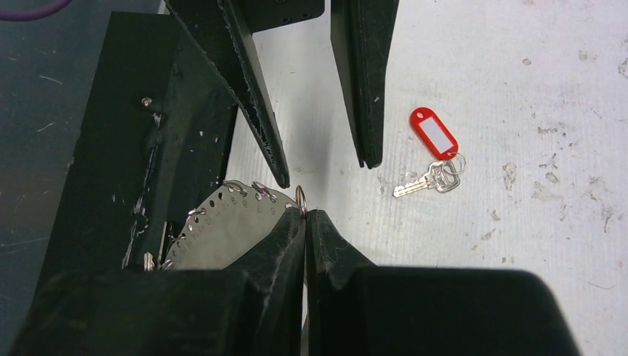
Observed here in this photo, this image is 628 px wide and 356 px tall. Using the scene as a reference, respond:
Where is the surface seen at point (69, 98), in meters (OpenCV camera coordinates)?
(-0.220, -0.072, 0.289)

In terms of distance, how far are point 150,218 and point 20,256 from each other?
113 mm

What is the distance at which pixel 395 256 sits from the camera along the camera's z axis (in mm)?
245

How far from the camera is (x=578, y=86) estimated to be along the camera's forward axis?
0.861 ft

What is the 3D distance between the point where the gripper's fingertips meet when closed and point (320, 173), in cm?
11.5

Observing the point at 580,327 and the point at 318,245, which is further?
the point at 580,327

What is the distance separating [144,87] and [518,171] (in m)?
0.323

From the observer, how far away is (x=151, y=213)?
263 millimetres

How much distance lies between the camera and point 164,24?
0.296m

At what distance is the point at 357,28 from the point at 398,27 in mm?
205

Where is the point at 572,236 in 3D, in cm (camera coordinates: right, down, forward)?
(19.7, 4.5, 24.0)

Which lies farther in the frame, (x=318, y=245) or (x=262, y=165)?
(x=262, y=165)

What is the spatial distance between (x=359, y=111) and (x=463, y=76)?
0.636ft

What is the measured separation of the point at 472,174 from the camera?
0.254 m

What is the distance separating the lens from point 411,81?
0.894ft

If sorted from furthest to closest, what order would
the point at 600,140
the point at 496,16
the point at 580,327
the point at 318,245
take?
the point at 496,16
the point at 600,140
the point at 580,327
the point at 318,245

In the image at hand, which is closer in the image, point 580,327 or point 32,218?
point 580,327

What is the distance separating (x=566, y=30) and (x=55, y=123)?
455mm

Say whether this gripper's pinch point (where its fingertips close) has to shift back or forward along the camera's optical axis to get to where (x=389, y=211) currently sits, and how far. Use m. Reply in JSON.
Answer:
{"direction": "forward", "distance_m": 0.103}

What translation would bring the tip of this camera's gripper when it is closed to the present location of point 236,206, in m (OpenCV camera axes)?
(-0.036, -0.003, 0.016)

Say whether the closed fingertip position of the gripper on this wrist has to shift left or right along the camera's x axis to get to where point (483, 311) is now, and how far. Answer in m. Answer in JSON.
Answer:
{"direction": "right", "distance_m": 0.020}

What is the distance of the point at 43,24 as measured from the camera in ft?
1.008

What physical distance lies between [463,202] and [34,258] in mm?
350

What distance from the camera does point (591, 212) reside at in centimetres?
24.2

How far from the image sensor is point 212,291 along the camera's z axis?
1.42 inches

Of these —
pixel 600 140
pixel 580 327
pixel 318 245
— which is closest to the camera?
pixel 318 245

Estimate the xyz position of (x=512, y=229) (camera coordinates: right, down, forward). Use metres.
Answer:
(0.153, 0.040, 0.244)
